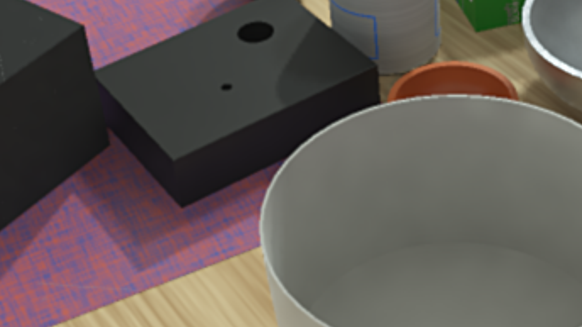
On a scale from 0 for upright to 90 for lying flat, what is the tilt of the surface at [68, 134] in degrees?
0°

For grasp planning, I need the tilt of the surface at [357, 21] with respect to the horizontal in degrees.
90°

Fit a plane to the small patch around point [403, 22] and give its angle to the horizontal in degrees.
90°

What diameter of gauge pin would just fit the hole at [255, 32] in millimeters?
25 millimeters

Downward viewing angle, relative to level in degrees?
40°

